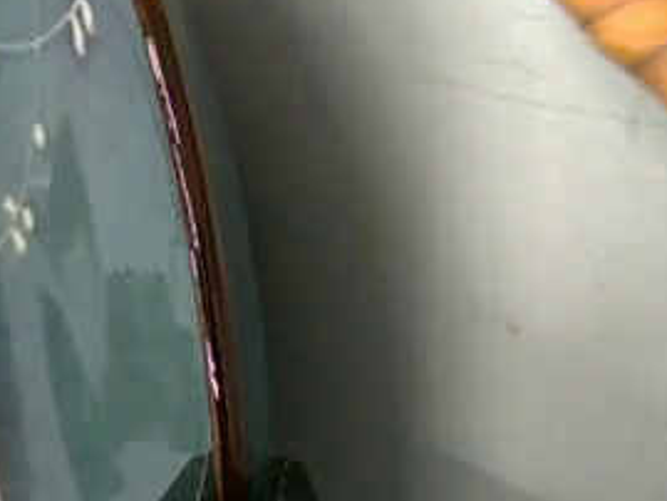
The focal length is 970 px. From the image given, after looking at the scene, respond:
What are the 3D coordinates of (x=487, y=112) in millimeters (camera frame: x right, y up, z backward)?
(21, 19, -139)

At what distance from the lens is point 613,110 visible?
0.401 ft

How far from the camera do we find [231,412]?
124mm

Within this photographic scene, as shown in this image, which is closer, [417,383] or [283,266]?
[417,383]

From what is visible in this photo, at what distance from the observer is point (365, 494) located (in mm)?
167

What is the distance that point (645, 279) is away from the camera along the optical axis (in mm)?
120

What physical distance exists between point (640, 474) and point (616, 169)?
38 mm

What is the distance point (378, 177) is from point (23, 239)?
128mm

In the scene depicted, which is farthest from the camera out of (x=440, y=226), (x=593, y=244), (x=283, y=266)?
(x=283, y=266)

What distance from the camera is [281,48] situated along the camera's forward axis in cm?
17.7

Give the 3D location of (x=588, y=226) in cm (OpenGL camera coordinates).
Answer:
(3.2, 0.3, -12.6)

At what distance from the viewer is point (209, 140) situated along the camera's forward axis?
5.13 inches

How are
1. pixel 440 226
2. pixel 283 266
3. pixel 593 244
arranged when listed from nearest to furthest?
pixel 593 244 < pixel 440 226 < pixel 283 266

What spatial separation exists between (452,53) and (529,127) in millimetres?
18

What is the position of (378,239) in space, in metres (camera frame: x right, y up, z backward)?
(0.007, 0.001, -0.159)

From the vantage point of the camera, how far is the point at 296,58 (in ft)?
0.569

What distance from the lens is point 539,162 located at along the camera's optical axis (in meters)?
0.132

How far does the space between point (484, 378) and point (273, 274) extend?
5.6 cm

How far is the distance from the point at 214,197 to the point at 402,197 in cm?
3.7

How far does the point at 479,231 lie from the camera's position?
5.57 inches

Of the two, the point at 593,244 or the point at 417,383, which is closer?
the point at 593,244

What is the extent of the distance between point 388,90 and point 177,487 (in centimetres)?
6.9
